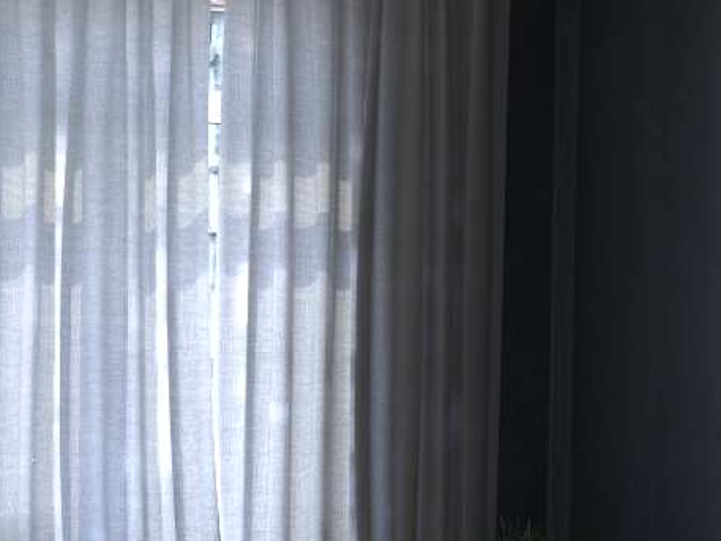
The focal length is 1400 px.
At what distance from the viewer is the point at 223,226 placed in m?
4.43

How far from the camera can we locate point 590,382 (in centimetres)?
448

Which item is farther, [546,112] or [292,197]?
[546,112]

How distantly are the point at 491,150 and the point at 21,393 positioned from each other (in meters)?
1.70

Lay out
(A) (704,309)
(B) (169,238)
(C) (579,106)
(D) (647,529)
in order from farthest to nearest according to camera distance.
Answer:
(C) (579,106), (B) (169,238), (D) (647,529), (A) (704,309)

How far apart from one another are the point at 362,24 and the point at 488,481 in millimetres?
1543

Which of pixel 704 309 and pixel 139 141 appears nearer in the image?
pixel 704 309

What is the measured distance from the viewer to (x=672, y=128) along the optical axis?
395 centimetres

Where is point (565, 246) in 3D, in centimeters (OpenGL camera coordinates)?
(68, 8, -474)

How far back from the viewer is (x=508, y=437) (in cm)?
479

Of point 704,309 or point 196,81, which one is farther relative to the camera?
point 196,81

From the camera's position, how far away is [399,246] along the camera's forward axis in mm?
4537

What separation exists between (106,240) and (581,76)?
1.63 metres

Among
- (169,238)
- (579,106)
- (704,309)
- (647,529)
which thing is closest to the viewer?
(704,309)

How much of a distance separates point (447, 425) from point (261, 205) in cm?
92

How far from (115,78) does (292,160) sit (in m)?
0.61

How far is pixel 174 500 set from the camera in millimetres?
4309

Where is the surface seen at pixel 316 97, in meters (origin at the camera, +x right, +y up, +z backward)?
(-0.14, 0.56, -4.50)

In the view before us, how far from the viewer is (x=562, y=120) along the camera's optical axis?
15.8 feet

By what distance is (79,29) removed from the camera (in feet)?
14.1

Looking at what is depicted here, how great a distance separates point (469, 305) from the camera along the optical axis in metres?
4.55

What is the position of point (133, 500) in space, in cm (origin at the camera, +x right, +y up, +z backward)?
(-71, -72, -432)

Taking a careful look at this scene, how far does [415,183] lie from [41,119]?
1.20 metres
